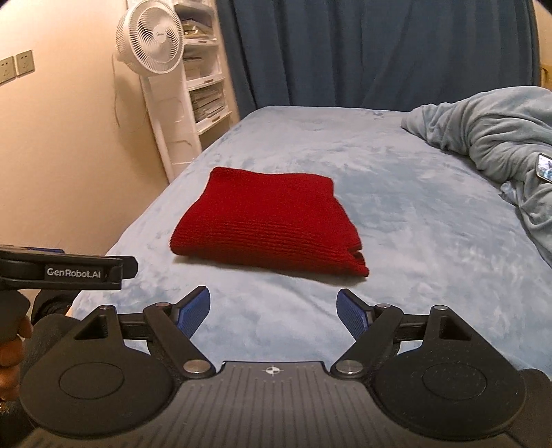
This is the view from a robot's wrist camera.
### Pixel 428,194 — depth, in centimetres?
57.8 centimetres, roughly.

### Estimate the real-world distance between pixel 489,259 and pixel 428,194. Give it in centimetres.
Roughly 25.1 centimetres in a straight line.

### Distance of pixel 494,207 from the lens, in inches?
It's 19.8 inches away.

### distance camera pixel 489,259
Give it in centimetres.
It's 38.0 centimetres away.

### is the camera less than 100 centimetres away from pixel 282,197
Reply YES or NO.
YES

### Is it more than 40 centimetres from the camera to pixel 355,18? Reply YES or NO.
YES

